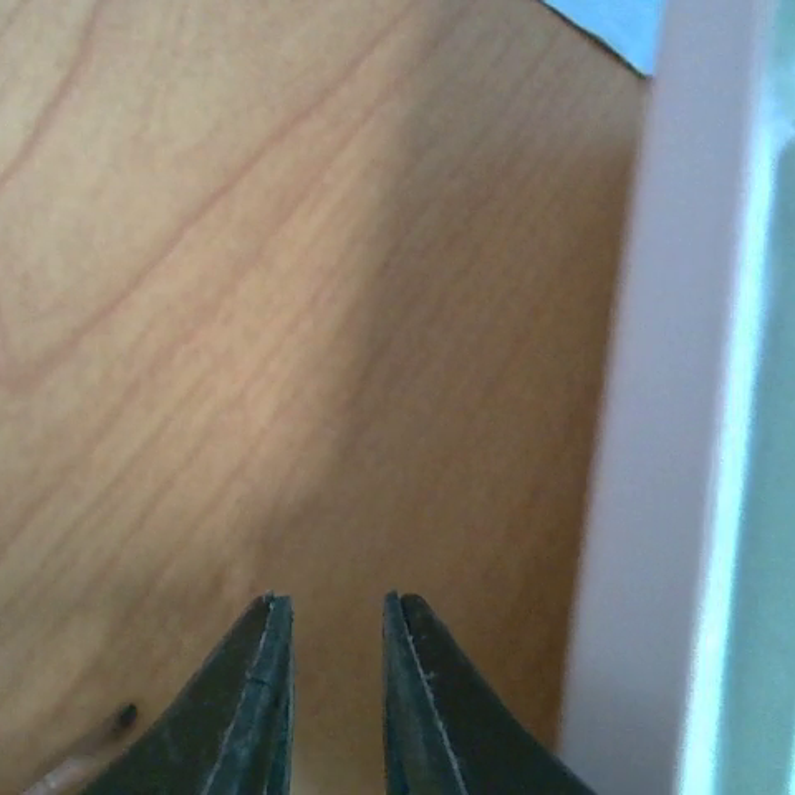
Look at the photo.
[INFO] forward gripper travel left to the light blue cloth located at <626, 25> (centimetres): 8.4
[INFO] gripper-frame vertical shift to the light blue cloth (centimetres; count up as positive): 8.6
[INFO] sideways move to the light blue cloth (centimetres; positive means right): 6.0
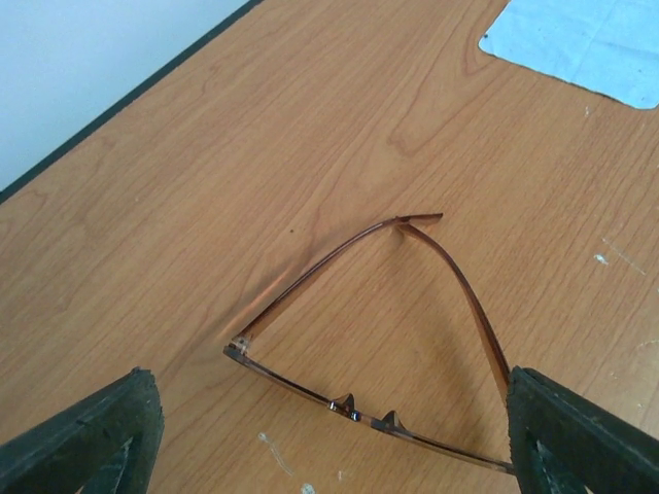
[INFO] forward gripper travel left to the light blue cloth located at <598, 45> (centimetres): 27.6
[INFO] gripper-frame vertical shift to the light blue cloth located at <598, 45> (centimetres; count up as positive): 8.5
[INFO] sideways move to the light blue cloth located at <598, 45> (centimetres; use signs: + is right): 20.6
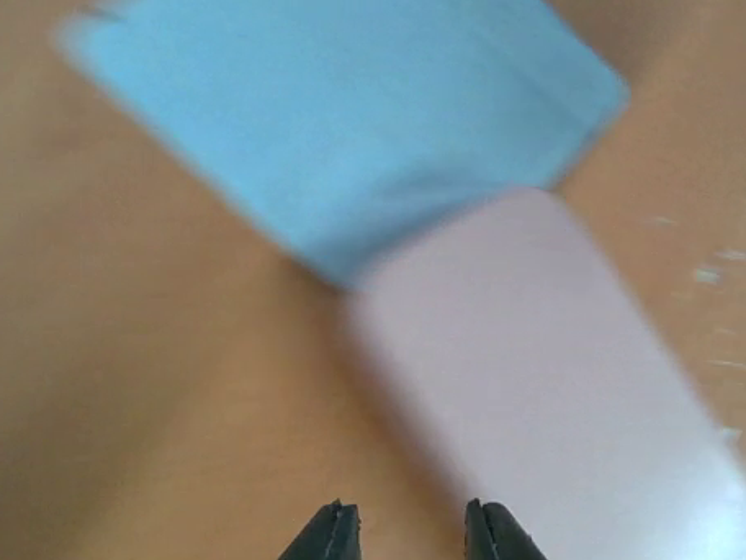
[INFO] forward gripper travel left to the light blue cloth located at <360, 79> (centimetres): 14.9
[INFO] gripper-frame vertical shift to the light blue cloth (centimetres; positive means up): 5.2
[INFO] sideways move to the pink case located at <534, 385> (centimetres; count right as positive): 3.1
